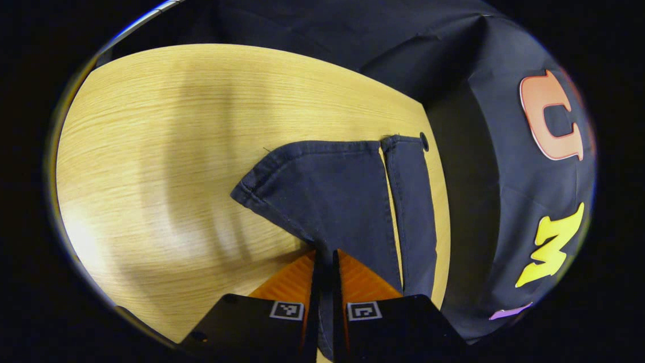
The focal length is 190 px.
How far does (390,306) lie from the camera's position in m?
0.062

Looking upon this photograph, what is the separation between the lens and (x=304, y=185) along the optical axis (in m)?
0.159

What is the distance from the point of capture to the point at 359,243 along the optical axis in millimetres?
190

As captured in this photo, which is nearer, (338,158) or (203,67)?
(203,67)

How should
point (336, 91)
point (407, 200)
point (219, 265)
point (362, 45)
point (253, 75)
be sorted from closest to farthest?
point (219, 265)
point (253, 75)
point (336, 91)
point (407, 200)
point (362, 45)

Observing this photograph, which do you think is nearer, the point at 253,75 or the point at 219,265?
the point at 219,265

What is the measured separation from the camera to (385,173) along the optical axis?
0.246 metres

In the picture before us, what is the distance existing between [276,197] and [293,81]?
140 millimetres

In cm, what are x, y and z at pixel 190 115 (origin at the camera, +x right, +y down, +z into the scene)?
(-10.3, -5.8, 10.5)

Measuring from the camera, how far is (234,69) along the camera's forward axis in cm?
12.8

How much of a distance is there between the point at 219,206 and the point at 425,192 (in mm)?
360

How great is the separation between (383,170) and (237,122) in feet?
0.635

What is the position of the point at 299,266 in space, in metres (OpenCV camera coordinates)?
(-0.017, 0.069, 0.117)

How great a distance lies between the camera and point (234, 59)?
0.416 feet

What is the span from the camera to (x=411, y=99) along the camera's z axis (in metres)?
0.423

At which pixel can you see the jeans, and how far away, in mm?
[337,201], 182 mm

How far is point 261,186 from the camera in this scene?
13.6 cm

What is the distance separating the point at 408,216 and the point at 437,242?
23.4 centimetres
